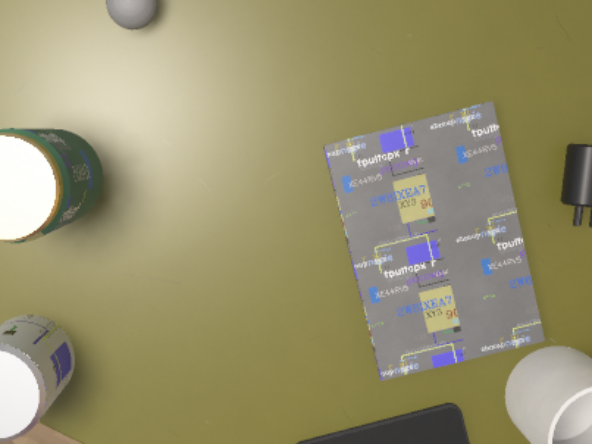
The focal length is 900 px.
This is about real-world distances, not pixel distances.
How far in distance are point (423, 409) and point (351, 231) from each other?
163mm

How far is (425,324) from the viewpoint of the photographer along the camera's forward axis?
2.403ft

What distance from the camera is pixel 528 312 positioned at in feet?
2.410

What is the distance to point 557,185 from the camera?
2.425 feet

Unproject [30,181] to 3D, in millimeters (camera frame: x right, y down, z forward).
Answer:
(-171, -26, 570)

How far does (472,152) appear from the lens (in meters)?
0.720

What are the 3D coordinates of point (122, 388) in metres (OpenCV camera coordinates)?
(-0.146, 0.140, 0.742)

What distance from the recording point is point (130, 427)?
74.5cm

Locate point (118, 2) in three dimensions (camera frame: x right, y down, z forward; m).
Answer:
(-0.133, -0.164, 0.674)

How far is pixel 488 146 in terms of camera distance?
720mm

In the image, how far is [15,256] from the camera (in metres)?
0.727

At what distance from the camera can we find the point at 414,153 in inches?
28.29

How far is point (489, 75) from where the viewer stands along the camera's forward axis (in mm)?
728
